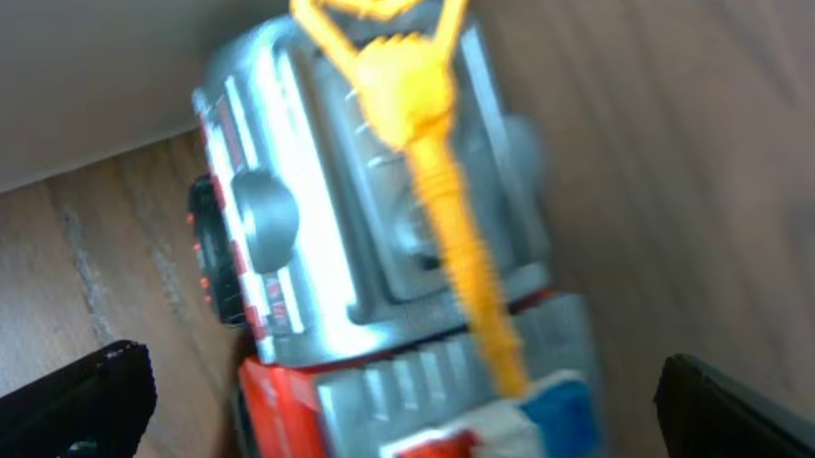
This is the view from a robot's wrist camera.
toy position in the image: (397,430)
